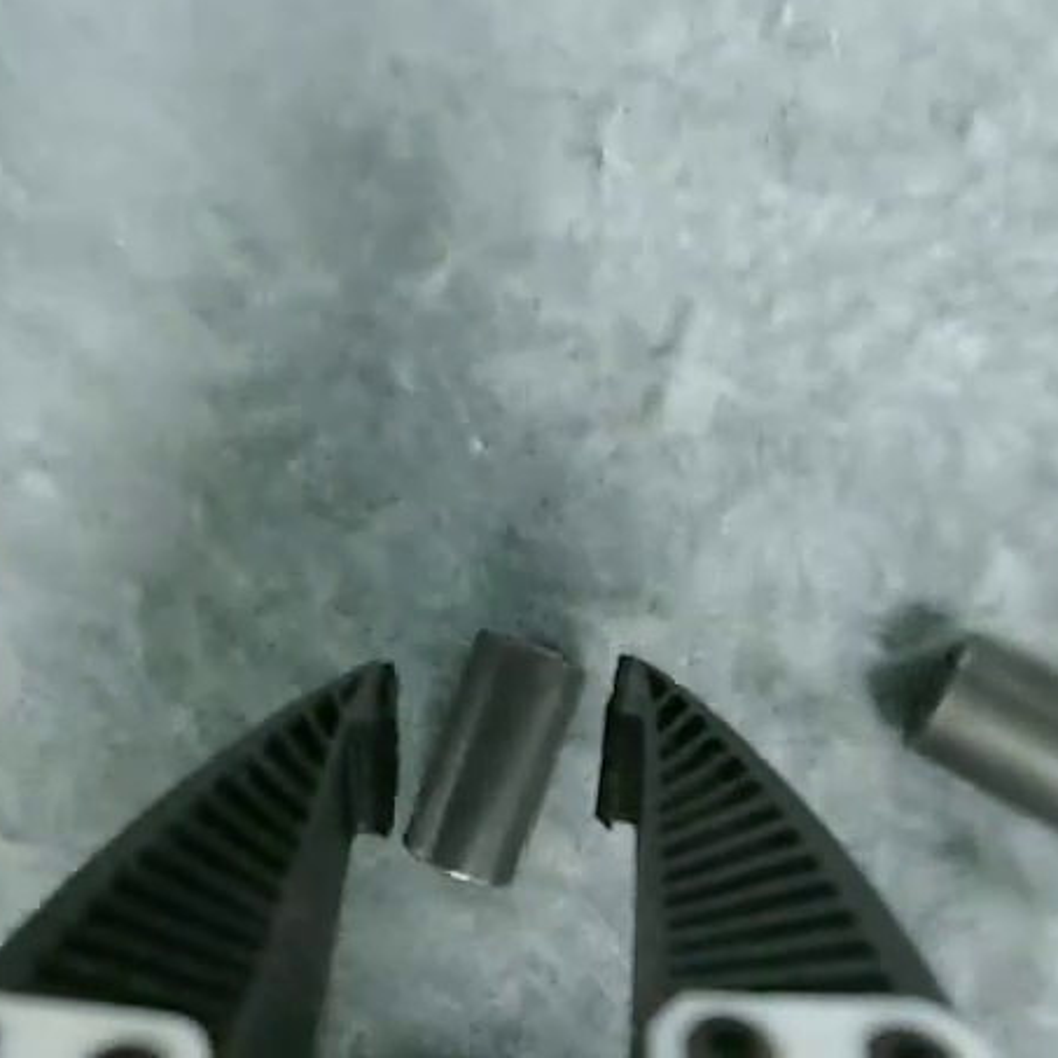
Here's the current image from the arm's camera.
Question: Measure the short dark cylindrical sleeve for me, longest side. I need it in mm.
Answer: approximately 34mm

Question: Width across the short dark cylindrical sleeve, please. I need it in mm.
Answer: approximately 17mm

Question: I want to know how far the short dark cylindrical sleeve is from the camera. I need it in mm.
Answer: approximately 151mm

